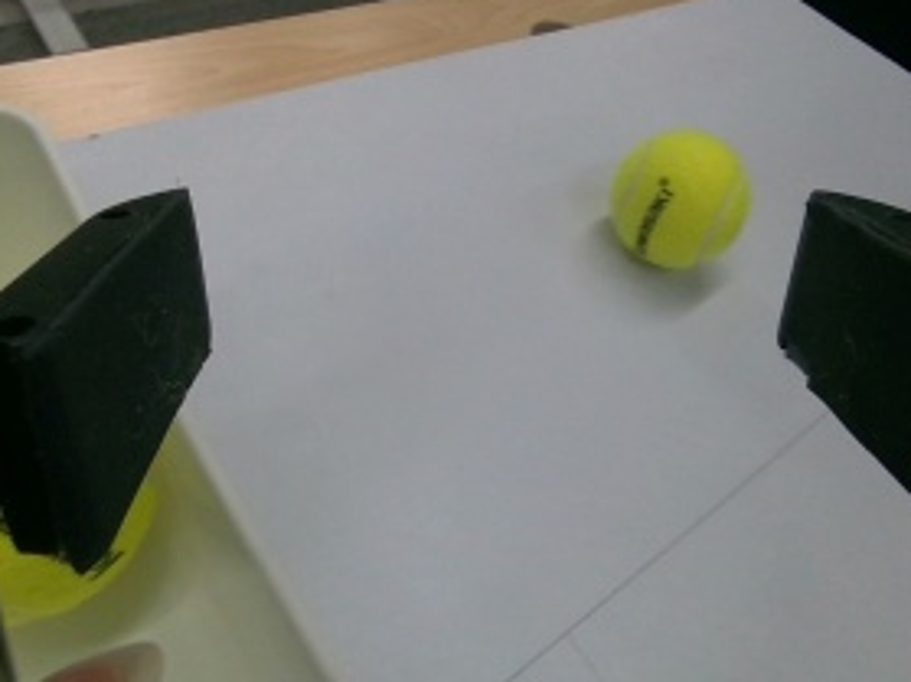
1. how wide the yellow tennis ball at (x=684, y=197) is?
0.062 m
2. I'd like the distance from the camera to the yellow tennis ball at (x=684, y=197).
0.321 m
